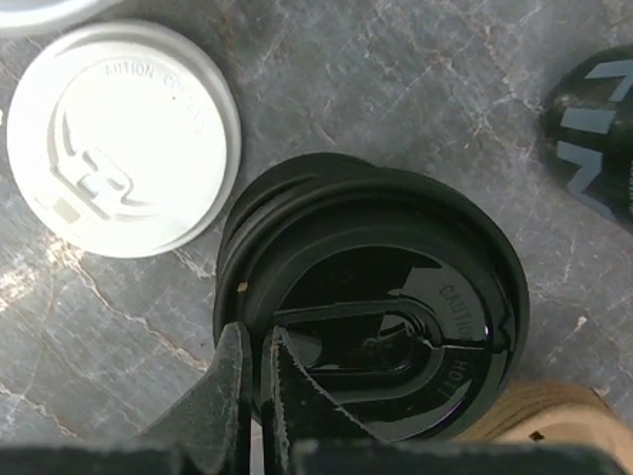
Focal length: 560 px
Input: depth of the black cup located at x=258, y=341
In metres, please.
Output: Approximately 0.132 metres.
Input: Is the spot at x=515, y=77 further back in the scene than the black lid located at x=384, y=305?
Output: Yes.
Input: Say the depth of the spot at x=539, y=131. In metres, please.
Output: Approximately 0.256 metres.
Input: Quick sanity check: the spot at x=234, y=340 more than 0.3 metres out from the camera?
Output: No.
